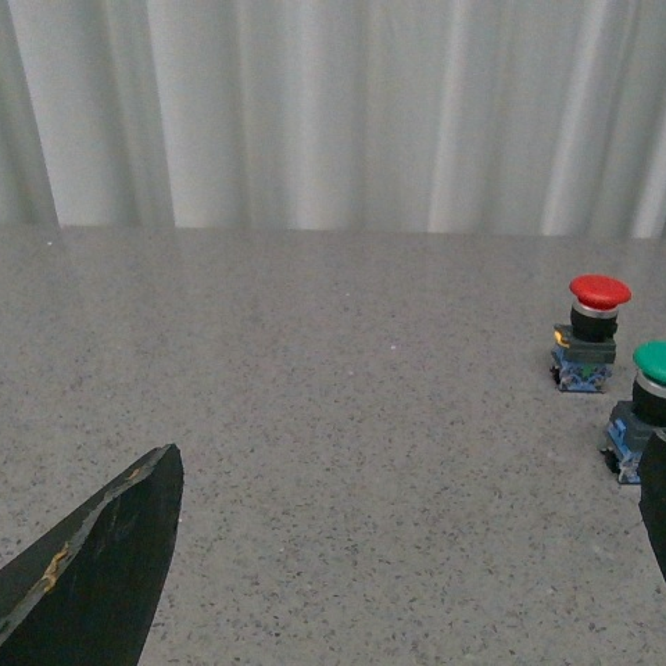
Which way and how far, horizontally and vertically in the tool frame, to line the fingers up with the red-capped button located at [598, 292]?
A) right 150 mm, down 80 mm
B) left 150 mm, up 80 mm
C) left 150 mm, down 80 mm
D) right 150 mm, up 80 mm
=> A)
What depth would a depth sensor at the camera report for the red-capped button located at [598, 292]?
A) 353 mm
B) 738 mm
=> A)
